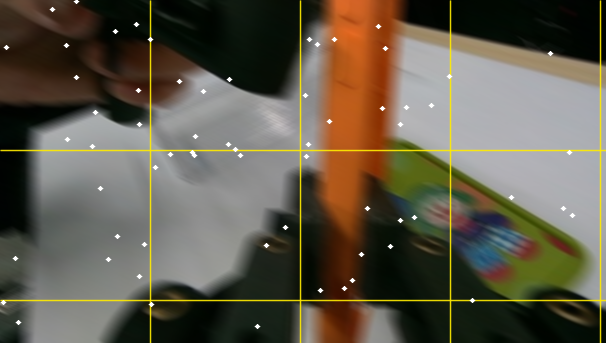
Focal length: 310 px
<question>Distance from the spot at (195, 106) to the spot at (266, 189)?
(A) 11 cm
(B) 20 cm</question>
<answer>B</answer>
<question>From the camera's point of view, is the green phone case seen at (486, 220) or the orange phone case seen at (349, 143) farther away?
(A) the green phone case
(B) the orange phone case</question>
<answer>A</answer>
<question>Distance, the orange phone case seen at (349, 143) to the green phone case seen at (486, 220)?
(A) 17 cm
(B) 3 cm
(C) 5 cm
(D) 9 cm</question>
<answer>A</answer>
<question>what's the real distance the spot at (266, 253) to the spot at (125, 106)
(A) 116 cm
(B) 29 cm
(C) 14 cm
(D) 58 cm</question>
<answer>C</answer>
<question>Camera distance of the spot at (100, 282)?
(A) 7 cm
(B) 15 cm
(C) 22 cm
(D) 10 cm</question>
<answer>C</answer>
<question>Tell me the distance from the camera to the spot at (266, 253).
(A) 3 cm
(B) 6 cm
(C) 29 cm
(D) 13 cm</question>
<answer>B</answer>
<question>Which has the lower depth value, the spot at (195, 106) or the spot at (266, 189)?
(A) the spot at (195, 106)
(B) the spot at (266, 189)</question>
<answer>B</answer>
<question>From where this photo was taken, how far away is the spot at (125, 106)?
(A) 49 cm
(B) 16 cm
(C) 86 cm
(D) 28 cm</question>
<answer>B</answer>
